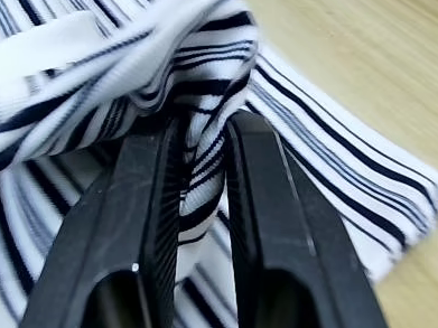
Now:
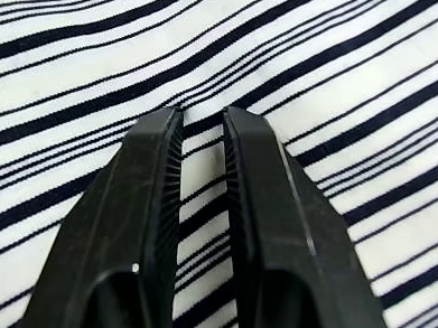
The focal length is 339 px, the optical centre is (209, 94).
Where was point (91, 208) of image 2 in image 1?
on the gripper
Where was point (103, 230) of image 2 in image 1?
on the gripper
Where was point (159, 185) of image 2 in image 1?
on the gripper
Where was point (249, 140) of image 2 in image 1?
on the gripper
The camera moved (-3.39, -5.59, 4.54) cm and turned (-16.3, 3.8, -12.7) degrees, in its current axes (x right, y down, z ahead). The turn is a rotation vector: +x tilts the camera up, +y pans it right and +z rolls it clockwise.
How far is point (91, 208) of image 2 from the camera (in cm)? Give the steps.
Same point in image 1: it moves with the camera, so can't triangulate
Depth ≈ 6.1 cm
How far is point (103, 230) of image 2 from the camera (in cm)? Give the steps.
Same point in image 1: it moves with the camera, so can't triangulate
Depth ≈ 5.8 cm
